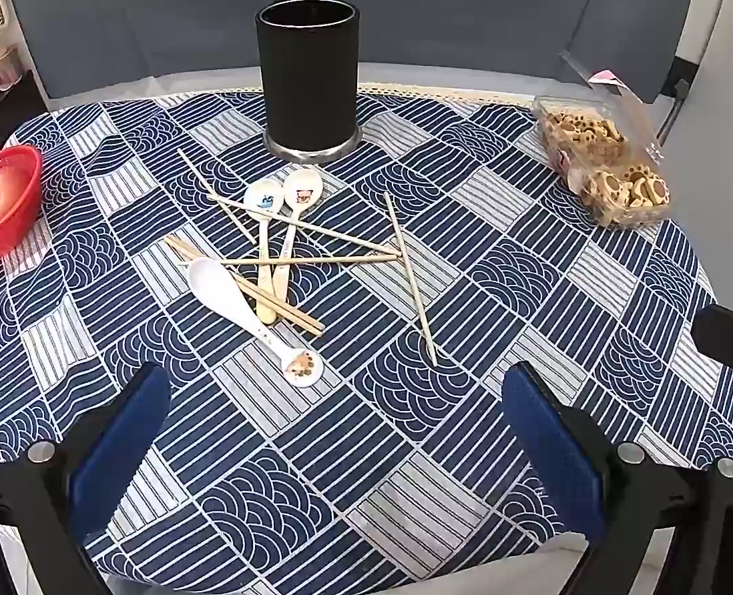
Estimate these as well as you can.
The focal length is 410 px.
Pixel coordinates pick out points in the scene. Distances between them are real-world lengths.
- straight-line distance the point at (393,169) to the point at (266,297): 21.3 cm
- straight-line distance the point at (12,95) to the point at (133,5): 27.3 cm
- nearest pick (the point at (266,297), the point at (133,5)): the point at (266,297)
- depth to the point at (49,4): 36.8 cm
- depth reading for the point at (393,169): 43.9 cm
- farther one between the point at (663,227) and the point at (416,29): the point at (416,29)
- the point at (12,95) distance from lens: 43.1 cm
